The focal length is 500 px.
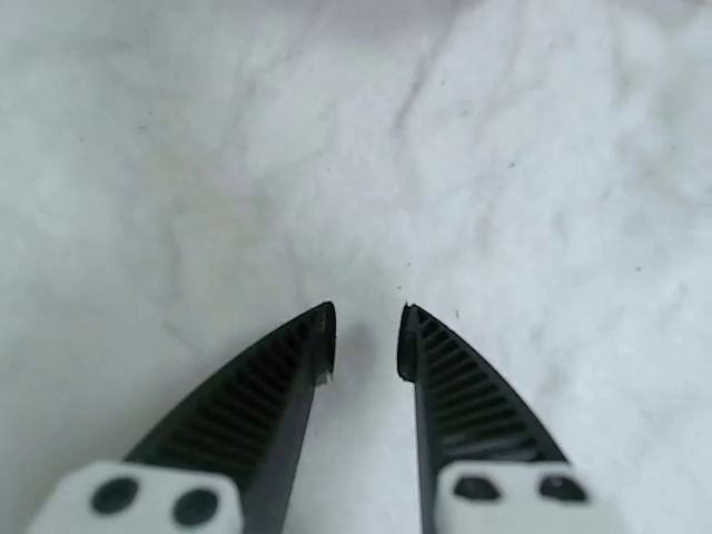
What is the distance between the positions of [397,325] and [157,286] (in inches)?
2.64

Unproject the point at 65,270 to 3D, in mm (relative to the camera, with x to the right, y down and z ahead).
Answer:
(-83, 1, 139)

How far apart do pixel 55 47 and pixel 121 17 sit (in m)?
0.021

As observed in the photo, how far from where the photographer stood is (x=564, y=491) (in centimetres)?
7.6

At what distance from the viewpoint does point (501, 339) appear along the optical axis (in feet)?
0.448

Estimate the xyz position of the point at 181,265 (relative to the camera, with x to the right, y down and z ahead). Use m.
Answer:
(-0.051, -0.001, 0.139)

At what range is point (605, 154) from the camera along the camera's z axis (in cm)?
14.0

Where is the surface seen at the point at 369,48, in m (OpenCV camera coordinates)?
(0.001, -0.062, 0.142)

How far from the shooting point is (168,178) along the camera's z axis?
141 millimetres

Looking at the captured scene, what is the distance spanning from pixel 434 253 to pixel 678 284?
67 mm

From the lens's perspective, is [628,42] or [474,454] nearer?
[474,454]

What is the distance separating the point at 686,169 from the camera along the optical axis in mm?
139

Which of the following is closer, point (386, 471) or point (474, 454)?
point (474, 454)

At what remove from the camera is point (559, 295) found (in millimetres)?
137

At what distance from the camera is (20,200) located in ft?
0.461

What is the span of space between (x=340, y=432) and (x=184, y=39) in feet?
0.388

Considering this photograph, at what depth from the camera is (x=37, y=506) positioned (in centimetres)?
13.4

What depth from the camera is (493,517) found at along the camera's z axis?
7.0 cm

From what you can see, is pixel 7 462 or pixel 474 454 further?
pixel 7 462

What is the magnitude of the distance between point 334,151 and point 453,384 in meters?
0.073

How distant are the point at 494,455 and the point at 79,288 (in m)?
0.117
